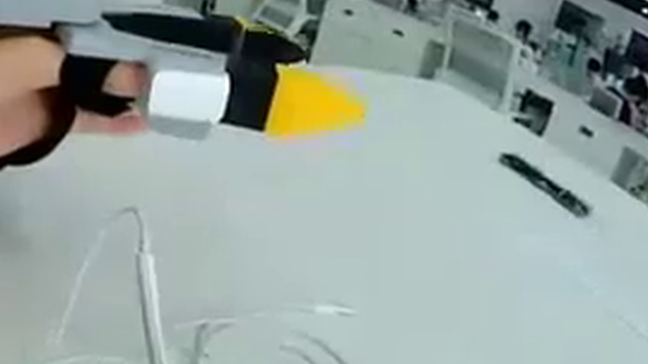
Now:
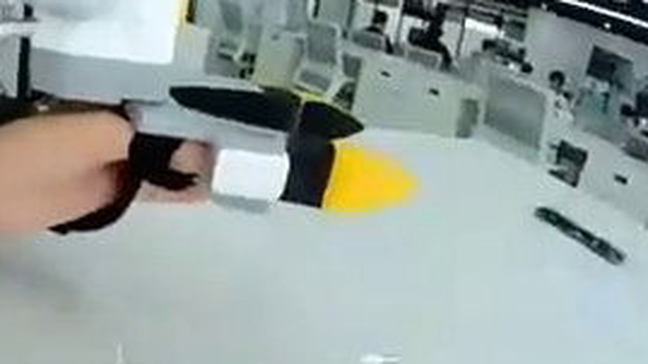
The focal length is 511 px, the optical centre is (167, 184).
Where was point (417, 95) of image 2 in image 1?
[381, 35]
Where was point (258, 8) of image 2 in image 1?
out of view
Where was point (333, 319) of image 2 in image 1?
[286, 264]
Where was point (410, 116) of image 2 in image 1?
[373, 56]
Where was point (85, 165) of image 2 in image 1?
[17, 93]
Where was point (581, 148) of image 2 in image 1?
[547, 98]
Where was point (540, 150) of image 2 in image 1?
[505, 98]
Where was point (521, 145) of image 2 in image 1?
[486, 92]
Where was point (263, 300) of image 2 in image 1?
[213, 242]
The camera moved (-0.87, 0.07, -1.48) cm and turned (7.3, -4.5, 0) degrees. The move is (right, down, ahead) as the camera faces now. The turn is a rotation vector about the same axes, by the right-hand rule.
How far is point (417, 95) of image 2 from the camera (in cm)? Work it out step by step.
Match in image 1: (381, 35)
Lens distortion: too large to triangulate
Depth ~ 260.7 cm
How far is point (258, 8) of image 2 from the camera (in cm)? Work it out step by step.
Match in image 1: out of view, so can't triangulate
Depth ~ 419.8 cm
